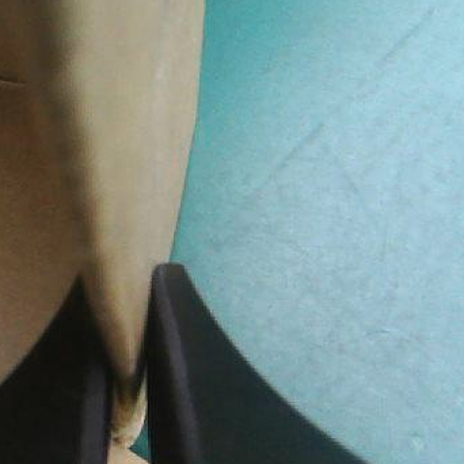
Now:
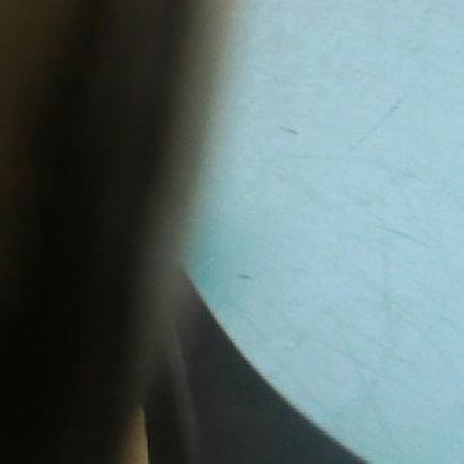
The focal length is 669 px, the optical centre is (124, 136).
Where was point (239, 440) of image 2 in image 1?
on the gripper
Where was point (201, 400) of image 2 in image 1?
on the gripper
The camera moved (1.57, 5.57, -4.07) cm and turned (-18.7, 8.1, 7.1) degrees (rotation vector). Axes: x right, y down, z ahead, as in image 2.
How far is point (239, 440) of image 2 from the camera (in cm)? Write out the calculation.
Match in image 1: it moves with the camera, so can't triangulate
Depth ~ 6.9 cm
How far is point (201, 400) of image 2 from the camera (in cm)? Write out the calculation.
Match in image 1: it moves with the camera, so can't triangulate
Depth ~ 8.0 cm
